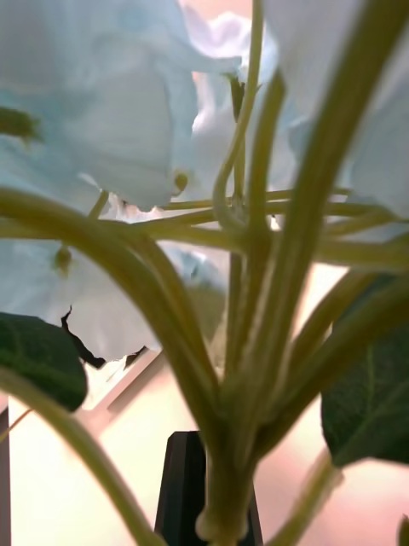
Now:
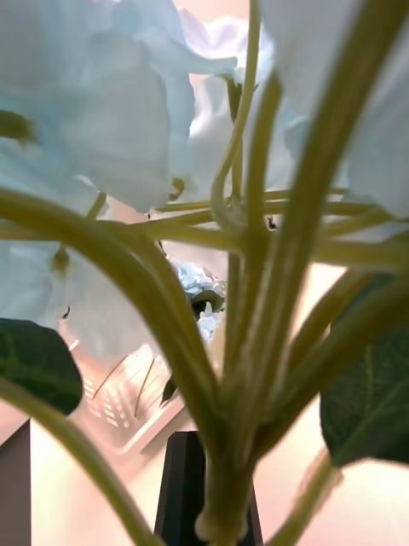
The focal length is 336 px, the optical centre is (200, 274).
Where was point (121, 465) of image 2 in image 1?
[90, 422]
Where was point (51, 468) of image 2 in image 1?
[28, 431]
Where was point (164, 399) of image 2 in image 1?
[128, 362]
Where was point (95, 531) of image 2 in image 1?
[67, 476]
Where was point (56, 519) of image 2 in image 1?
[33, 471]
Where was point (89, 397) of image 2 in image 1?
hidden
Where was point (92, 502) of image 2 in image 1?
[64, 454]
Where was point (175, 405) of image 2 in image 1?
[138, 367]
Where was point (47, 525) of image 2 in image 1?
[24, 477]
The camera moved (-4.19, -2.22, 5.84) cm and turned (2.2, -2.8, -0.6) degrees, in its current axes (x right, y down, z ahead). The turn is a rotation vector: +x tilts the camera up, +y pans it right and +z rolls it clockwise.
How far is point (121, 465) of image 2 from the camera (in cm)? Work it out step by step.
Match in image 1: (90, 422)
Lens distortion: small
With the camera's turn undone = (90, 422) rotated by (-2.2, 2.8, 0.6) degrees = (105, 434)
Disparity in y = 434 - 465 = -31 px
Pixels from centre = 434 - 274 = 160 px
Depth = (focal length · move down - pixels from centre · move ahead) / disparity = (336 · (-2.22) - 160 · 5.84) / (-31) = (-745.92 - 934.4) / (-31) = -1680.32 / (-31) = 54.2 cm
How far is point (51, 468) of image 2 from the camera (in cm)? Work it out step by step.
Match in image 1: (28, 431)
Lens distortion: small
With the camera's turn undone = (28, 431) rotated by (-2.2, 2.8, 0.6) degrees = (44, 441)
Disparity in y = 441 - 468 = -27 px
Pixels from centre = 441 - 274 = 167 px
Depth = (focal length · move down - pixels from centre · move ahead) / disparity = (336 · (-2.22) - 167 · 5.84) / (-27) = (-745.92 - 975.28) / (-27) = -1721.2 / (-27) = 63.7 cm
